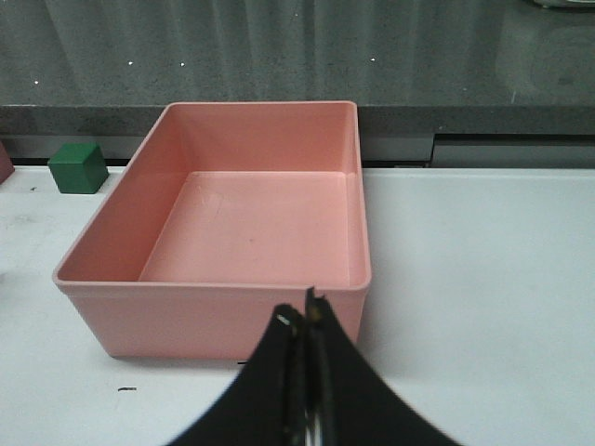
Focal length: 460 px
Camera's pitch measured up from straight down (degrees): 51
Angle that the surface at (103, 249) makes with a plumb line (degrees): 3
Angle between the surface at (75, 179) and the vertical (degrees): 1
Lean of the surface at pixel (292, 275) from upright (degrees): 90
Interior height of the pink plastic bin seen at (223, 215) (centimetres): 9.8
